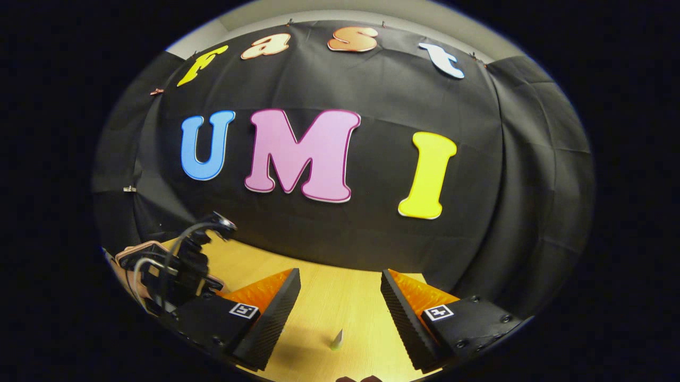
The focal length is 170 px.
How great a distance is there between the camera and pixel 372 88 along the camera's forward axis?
17.32 inches

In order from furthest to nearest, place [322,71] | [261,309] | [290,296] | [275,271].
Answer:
[275,271] > [322,71] > [290,296] > [261,309]

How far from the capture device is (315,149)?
48.5cm

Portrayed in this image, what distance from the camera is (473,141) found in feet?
1.467

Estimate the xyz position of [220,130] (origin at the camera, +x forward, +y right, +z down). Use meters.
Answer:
(0.474, -0.457, -0.277)

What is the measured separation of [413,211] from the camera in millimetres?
510

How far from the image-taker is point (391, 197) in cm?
50.7

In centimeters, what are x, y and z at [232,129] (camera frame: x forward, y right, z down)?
(48.0, -39.4, -27.3)

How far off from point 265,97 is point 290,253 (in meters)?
0.670

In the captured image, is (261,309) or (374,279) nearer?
(261,309)

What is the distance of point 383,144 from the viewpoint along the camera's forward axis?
1.554 ft

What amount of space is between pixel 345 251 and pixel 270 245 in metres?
0.300

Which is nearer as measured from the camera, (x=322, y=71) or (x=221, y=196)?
(x=322, y=71)

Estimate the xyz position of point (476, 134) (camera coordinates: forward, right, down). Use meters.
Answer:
(0.440, 0.504, -0.257)

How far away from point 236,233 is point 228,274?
23.8 cm

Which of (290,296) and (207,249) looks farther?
(207,249)

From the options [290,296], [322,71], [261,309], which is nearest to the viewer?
[261,309]

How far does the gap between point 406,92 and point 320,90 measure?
285mm

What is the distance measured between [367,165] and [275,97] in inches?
16.09

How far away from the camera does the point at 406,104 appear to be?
44.4cm

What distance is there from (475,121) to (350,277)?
32.53 inches

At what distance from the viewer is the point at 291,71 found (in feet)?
1.417

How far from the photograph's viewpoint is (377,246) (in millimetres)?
556
